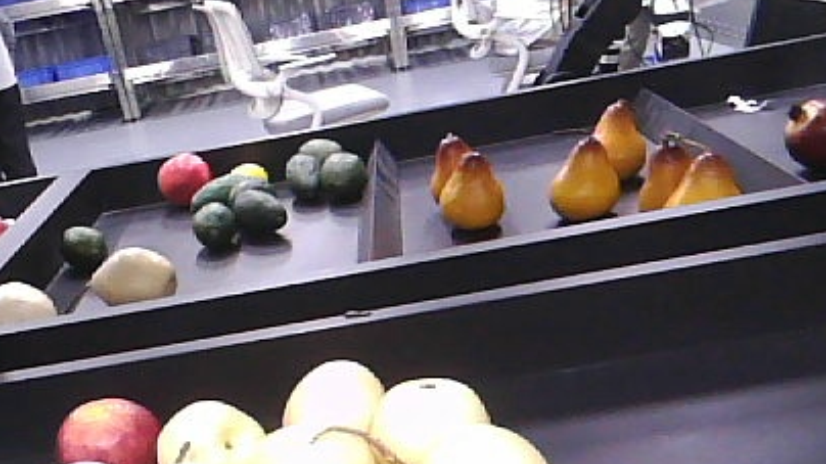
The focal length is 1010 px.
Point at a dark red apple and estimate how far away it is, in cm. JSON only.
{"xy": [182, 172], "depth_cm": 149.3}
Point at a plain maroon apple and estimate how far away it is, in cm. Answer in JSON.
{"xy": [822, 131], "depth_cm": 109.3}
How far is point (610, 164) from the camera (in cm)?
112.2
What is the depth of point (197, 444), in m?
0.668
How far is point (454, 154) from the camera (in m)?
1.212
